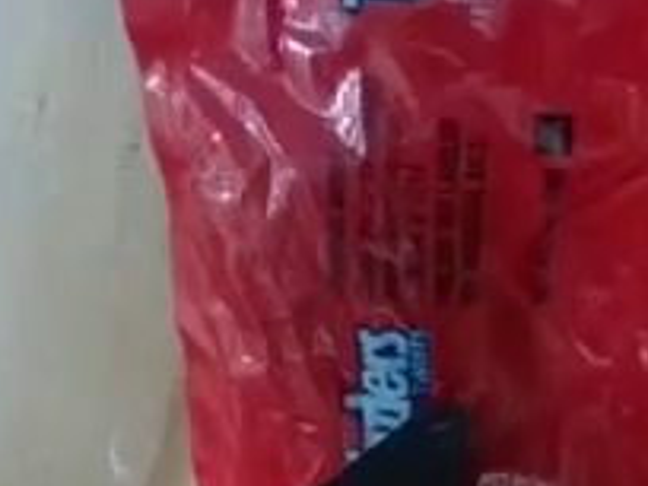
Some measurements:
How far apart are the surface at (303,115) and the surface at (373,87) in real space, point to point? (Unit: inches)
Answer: 0.3 inches
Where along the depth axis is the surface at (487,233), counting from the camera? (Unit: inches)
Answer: 3.8 inches
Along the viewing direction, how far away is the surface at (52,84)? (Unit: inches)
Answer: 4.4 inches
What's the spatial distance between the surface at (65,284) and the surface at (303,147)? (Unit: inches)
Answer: 1.5 inches
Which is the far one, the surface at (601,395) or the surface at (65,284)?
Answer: the surface at (65,284)
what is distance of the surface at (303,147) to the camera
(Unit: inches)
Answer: 3.9 inches
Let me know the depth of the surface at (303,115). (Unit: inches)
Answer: 3.9 inches
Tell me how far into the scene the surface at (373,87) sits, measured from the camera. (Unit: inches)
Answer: 3.7 inches
